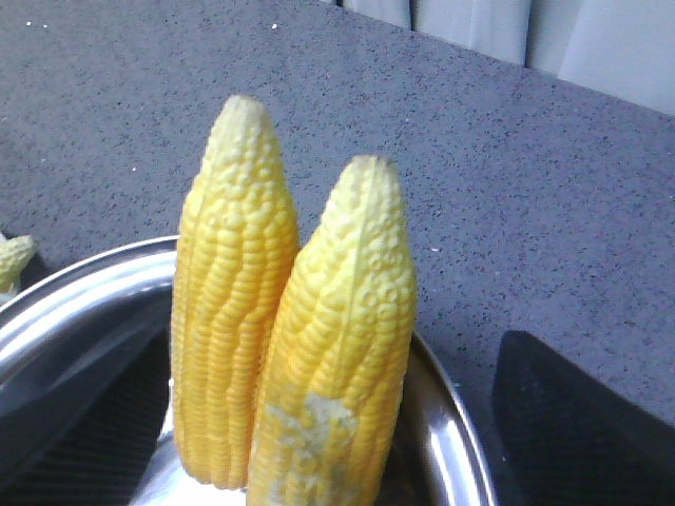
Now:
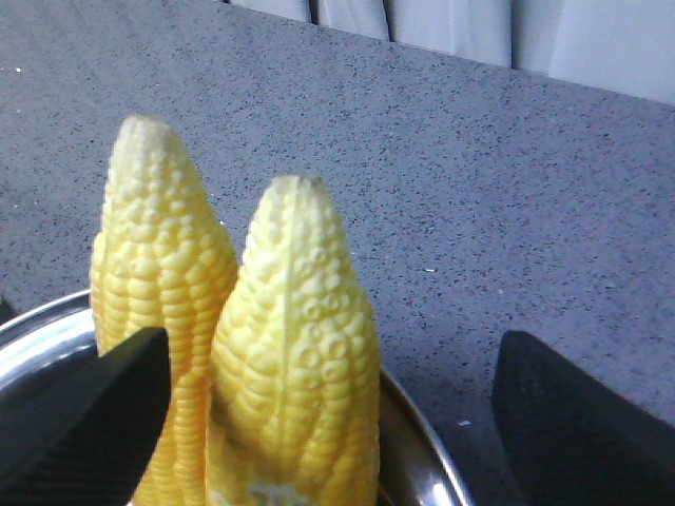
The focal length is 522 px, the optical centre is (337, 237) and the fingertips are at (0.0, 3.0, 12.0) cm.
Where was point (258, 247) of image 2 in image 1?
[339, 210]
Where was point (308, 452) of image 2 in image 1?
[357, 374]
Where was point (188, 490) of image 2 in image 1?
[234, 412]
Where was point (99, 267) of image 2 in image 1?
[194, 218]
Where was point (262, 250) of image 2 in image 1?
[341, 213]
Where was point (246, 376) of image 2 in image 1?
[317, 310]
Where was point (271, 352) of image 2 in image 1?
[341, 292]
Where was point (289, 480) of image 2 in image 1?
[339, 396]
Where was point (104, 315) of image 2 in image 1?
[192, 258]
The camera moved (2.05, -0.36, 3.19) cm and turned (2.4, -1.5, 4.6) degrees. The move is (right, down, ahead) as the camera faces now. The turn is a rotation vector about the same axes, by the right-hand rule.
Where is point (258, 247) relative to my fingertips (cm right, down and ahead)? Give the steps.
In image 1: (339, 210)
Lens distortion: small
Without the rotation = (339, 210) rotated by (-2.4, 1.5, -4.6) degrees = (351, 231)
Disparity in x = 351 - 258 = 93 px
Pixels from centre = 351 - 337 = 14 px
Depth = (focal length × move right - pixels from centre × move ahead) / disparity = (522 × 2.05 - 14 × 3.19) / 93 = (1070.1 - 44.66) / 93 = 1025.44 / 93 = 11.0 cm
Right of the camera = (x - centre x) × depth / focal length = (258 - 337) × 11.0 / 522 = -1.7 cm
Down from the camera = (y - centre y) × depth / focal length = (247 - 237) × 11.0 / 522 = 0.2 cm
From the fingertips = (right, down, depth) - fingertips = (-1.7, 0.2, 11.0) - (0.0, 3.0, 12.0) = (-1.7, -2.8, -1.0) cm
Between the fingers? no
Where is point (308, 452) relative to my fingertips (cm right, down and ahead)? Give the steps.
In image 1: (357, 374)
Lens distortion: small
Without the rotation = (357, 374) rotated by (-2.4, 1.5, -4.6) degrees = (383, 395)
Disparity in x = 383 - 308 = 75 px
Pixels from centre = 383 - 337 = 46 px
Depth = (focal length × move right - pixels from centre × move ahead) / disparity = (522 × 2.05 - 46 × 3.19) / 75 = (1070.1 - 146.74) / 75 = 923.36 / 75 = 12.3 cm
Right of the camera = (x - centre x) × depth / focal length = (308 - 337) × 12.3 / 522 = -0.7 cm
Down from the camera = (y - centre y) × depth / focal length = (452 - 237) × 12.3 / 522 = 5.1 cm
From the fingertips = (right, down, depth) - fingertips = (-0.7, 5.1, 12.3) - (0.0, 3.0, 12.0) = (-0.7, 2.1, 0.3) cm
Between the fingers? no
